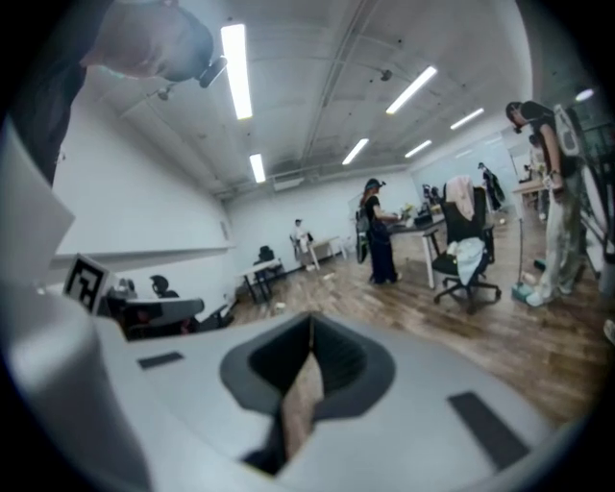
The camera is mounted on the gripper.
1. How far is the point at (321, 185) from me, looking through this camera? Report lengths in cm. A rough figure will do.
Roughly 518 cm.
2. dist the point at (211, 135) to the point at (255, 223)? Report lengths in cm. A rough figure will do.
Roughly 306 cm.
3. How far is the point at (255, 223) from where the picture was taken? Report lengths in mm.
Roughly 4788 mm.
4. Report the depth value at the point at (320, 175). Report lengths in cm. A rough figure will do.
Roughly 476 cm.
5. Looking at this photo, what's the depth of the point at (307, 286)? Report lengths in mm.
Roughly 3142 mm.
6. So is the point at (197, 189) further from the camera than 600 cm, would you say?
No.
